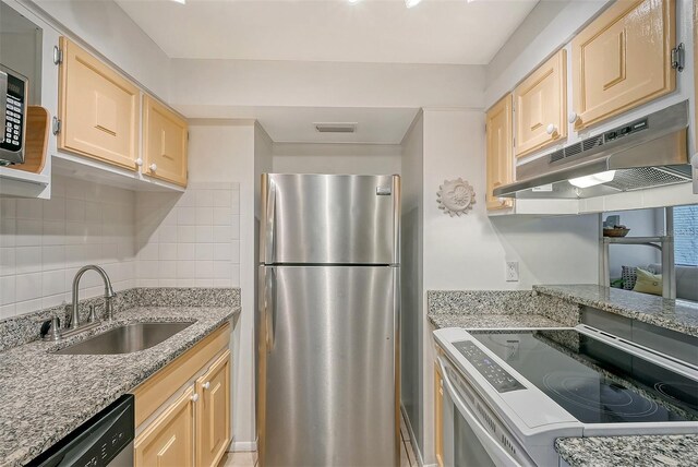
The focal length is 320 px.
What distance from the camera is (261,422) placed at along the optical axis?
6.00 feet

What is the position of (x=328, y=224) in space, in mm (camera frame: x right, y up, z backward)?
(-116, 53, -1819)

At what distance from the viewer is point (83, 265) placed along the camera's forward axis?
5.46 feet

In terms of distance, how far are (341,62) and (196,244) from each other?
57.6 inches

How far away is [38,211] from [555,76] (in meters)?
2.31

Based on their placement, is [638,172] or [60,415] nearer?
[60,415]

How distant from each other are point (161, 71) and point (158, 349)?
1505 mm

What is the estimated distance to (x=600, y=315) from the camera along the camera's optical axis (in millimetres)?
1473

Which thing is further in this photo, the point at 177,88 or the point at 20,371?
the point at 177,88

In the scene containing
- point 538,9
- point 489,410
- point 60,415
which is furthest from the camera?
point 538,9

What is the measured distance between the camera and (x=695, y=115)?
0.77 metres

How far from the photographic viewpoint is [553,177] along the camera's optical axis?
1.11 m

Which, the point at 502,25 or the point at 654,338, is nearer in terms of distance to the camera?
the point at 654,338

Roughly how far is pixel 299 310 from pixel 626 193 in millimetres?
1732

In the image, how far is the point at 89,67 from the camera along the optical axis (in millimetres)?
1277

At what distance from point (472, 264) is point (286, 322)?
45.4 inches

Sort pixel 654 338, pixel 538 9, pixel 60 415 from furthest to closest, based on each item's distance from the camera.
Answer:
1. pixel 538 9
2. pixel 654 338
3. pixel 60 415

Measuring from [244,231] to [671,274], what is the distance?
7.44 feet

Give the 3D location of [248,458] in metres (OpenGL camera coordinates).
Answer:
(-0.63, -1.40, -1.98)

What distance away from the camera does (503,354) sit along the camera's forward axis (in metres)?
1.30

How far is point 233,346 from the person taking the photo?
6.73 ft

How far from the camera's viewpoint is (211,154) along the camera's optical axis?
2.10m

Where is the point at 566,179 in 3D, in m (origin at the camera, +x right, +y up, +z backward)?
(0.74, 0.18, -1.08)
